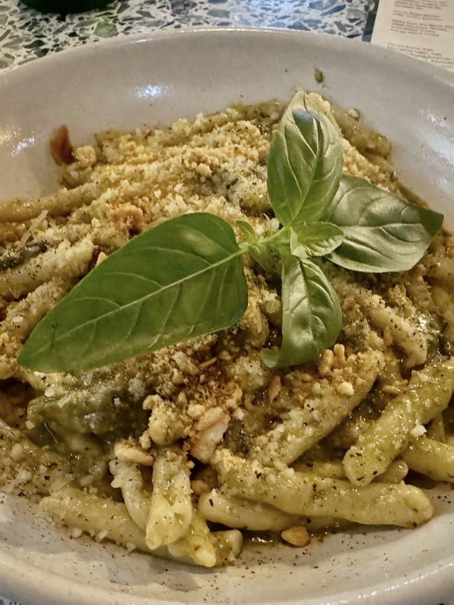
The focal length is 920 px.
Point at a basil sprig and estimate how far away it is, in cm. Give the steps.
Position in the image: (210, 263)
Edge pixels: (18, 361), (441, 214)
Apparent size = √((441 - 18)² + (361 - 214)²) = 448 px
True size ≈ 12.5 cm
Distance from the camera = focal length · true size / apparent size = 920 · 12.5 / 448 = 25.7 cm
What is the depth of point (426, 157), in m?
0.337
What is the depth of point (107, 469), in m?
0.270
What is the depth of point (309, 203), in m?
0.272
